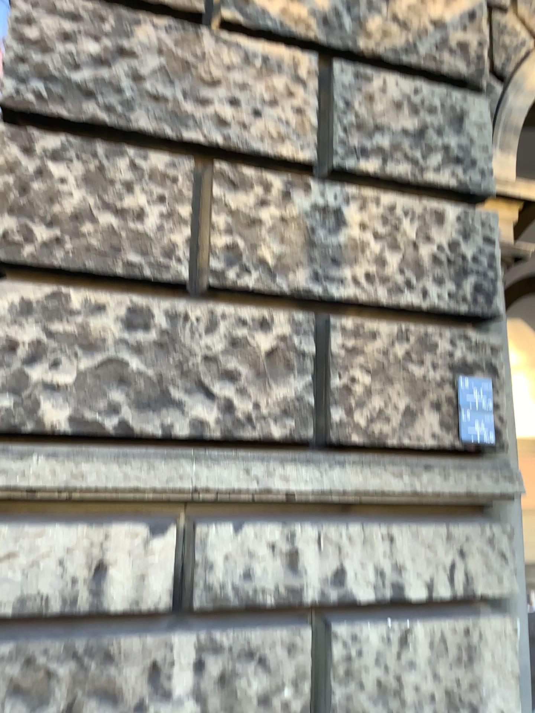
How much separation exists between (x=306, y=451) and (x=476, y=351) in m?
0.80

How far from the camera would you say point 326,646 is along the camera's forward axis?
1.90m

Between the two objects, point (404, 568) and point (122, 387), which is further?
point (404, 568)

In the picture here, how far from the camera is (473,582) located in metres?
2.05

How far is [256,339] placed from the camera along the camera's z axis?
6.55ft

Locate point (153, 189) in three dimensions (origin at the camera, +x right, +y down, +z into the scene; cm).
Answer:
(-38, -54, 200)

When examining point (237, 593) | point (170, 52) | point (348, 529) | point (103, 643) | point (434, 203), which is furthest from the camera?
point (434, 203)

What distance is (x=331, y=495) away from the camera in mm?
1940

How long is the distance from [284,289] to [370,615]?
113 cm

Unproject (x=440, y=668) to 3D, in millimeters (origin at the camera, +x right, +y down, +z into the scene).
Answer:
(577, 1060, 1961)

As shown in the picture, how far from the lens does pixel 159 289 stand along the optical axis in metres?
1.97

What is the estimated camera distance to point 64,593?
167 cm

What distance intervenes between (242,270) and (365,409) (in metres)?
0.64

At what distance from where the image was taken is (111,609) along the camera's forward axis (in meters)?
1.71

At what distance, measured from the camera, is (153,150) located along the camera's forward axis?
2.03 meters

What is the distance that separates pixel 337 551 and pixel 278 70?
5.73 ft

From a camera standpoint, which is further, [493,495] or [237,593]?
[493,495]

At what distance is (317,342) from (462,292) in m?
0.65

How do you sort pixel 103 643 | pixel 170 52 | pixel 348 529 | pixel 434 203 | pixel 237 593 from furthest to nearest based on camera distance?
pixel 434 203 → pixel 170 52 → pixel 348 529 → pixel 237 593 → pixel 103 643

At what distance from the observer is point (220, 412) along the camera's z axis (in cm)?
190

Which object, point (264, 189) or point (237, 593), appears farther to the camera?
point (264, 189)

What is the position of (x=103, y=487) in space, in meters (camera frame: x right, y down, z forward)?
(-0.48, 0.41, 1.74)

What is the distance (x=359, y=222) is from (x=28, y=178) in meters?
1.15
